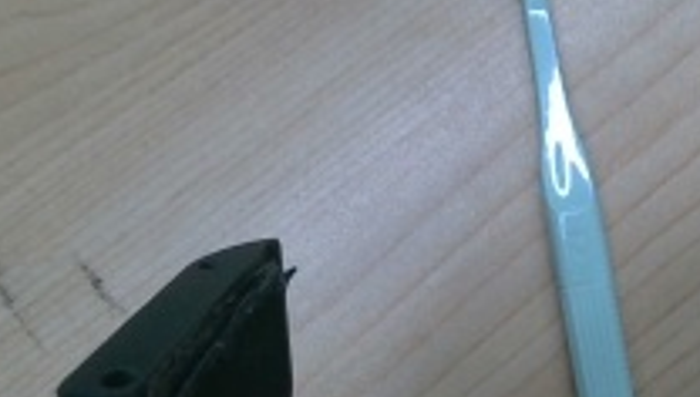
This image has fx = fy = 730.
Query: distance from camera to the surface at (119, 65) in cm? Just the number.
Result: 19.5
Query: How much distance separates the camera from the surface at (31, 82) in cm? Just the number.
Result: 20.0
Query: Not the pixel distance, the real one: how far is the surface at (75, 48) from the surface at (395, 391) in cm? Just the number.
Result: 11.6
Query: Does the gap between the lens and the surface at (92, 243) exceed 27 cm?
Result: No.
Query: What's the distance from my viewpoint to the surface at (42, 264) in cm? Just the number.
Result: 19.7
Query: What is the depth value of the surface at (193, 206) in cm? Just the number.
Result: 18.9
